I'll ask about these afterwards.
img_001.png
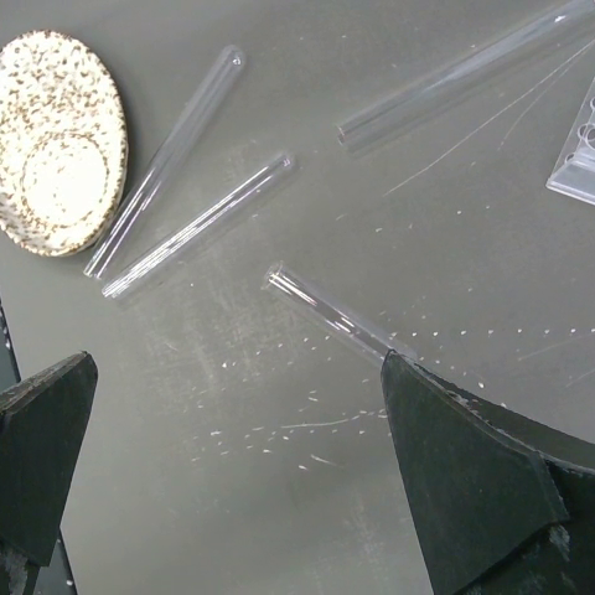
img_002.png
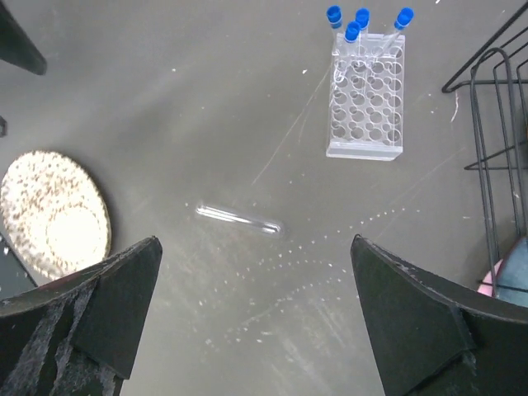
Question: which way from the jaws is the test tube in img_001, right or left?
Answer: Left.

